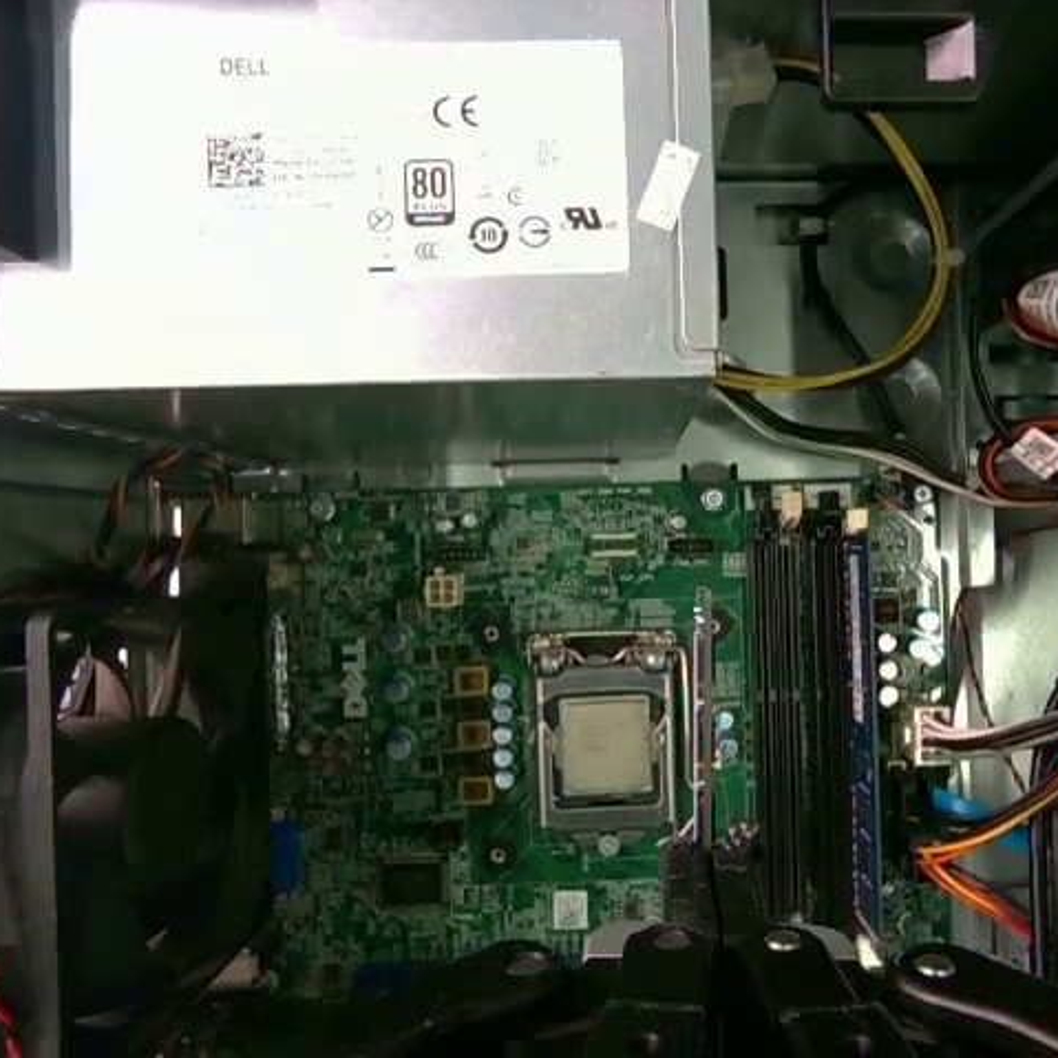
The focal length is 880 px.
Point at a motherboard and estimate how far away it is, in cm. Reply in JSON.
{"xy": [542, 683], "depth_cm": 29.1}
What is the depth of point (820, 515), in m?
0.292
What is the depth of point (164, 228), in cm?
15.3
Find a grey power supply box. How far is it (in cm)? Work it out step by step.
Position in the image: (376, 230)
Edges: (58, 233), (714, 233)
Span in pixels = 714 - 58 = 656 px
Actual span ~ 11.6 cm
Distance from the camera = focal length * actual span / span in pixels = 880 * 11.6 / 656 = 15.6 cm
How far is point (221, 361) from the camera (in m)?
0.153
